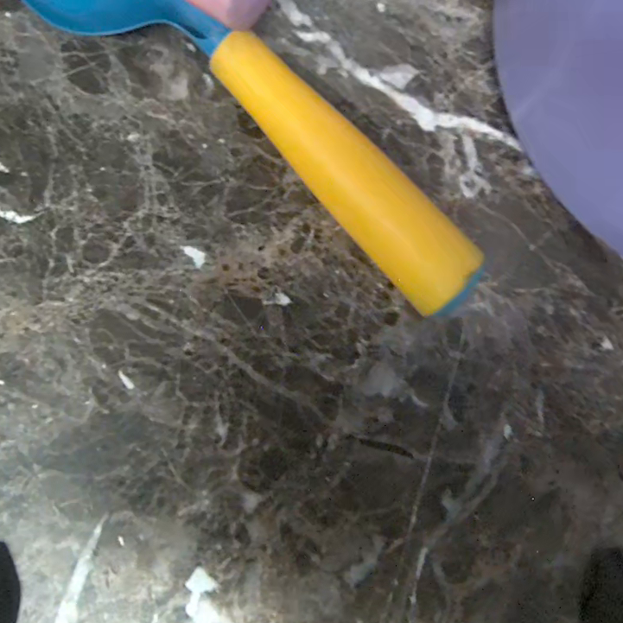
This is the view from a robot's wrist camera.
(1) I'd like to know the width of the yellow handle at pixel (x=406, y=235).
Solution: Around 22 mm, I'd say.
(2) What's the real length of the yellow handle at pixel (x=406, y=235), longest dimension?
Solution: It's 99 mm long.
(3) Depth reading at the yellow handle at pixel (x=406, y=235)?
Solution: Roughly 168 mm from the viewpoint.
